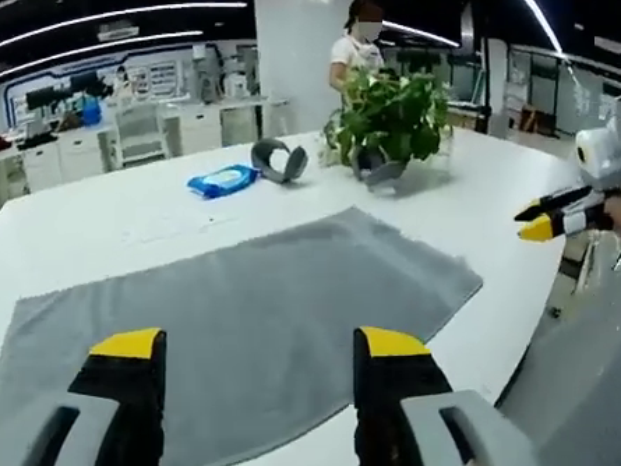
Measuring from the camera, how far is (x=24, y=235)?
0.490 meters

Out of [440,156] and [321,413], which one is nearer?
[321,413]

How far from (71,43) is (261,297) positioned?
6.878m

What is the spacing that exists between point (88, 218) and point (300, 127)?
3.064m

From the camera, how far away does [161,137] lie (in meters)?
2.403

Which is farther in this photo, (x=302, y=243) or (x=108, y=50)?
(x=108, y=50)

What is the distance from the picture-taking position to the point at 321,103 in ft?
10.578

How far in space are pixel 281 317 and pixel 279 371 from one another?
87mm

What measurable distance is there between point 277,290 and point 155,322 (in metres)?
0.178

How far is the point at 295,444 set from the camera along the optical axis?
226 millimetres

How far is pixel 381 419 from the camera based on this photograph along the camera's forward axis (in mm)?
66

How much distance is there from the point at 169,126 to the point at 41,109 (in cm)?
395.6

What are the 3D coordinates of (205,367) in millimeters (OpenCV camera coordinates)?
(-112, 157, 296)

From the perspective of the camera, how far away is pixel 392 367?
0.087 meters

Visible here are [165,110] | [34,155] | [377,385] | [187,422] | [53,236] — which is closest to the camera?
[377,385]

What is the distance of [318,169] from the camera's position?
2.940 ft

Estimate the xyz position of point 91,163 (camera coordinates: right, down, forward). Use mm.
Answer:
(-1941, -570, 2047)

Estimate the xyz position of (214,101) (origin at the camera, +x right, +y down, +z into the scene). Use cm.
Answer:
(-111.0, -153.7, 307.4)

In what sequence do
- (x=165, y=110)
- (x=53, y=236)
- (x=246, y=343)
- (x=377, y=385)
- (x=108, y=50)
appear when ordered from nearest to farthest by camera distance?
(x=377, y=385), (x=246, y=343), (x=53, y=236), (x=165, y=110), (x=108, y=50)

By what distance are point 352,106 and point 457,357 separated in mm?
733

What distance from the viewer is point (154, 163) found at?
0.985 metres

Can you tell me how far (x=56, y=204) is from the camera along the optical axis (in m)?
0.657

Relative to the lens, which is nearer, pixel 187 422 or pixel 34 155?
pixel 187 422
